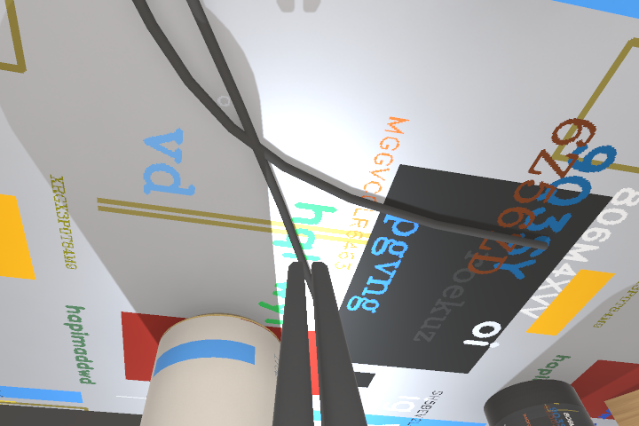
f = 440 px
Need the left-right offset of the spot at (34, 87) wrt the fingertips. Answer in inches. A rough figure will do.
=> Left by 4 inches
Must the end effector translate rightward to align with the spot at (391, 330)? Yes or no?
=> Yes
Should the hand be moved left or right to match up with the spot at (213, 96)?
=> Left
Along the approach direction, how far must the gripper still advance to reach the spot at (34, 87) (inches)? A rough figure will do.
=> 2 inches
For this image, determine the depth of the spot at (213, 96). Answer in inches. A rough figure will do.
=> 6 inches
